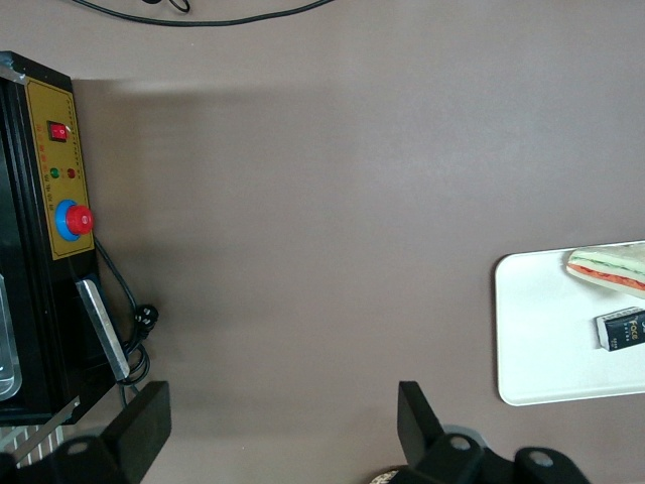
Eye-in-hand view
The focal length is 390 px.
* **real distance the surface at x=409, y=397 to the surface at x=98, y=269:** 58cm
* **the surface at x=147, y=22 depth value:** 54cm
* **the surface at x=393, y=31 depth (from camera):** 56cm
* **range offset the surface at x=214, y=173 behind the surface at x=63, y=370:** 10cm
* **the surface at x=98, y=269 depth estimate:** 58cm
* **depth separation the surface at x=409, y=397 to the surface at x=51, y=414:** 34cm
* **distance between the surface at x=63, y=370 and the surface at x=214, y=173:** 32cm
